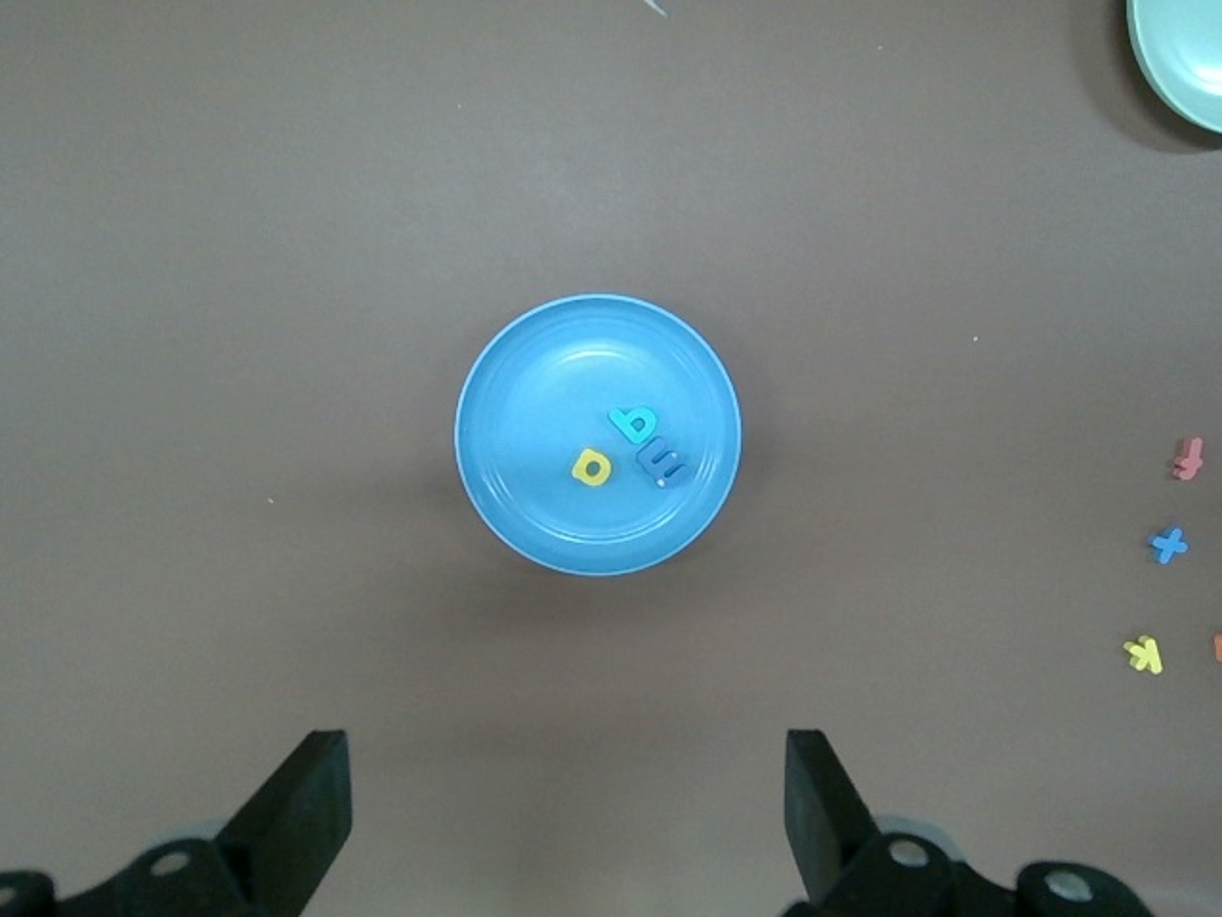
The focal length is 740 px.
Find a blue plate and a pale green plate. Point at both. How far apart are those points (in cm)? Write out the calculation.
Blue plate: pixel (554, 373), depth ≈ 52.2 cm
Pale green plate: pixel (1184, 58), depth ≈ 50.5 cm
Difference in the image plane ≈ 48.3 cm
Depth difference = 52.2 − 50.5 = 1.7 cm
Straight-line distance = √(difference in the image plane² + depth difference²) = √(48.3² + 1.7²) = 48.3 cm
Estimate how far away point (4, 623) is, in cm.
53.6
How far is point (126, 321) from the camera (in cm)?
49.9
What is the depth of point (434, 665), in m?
0.565
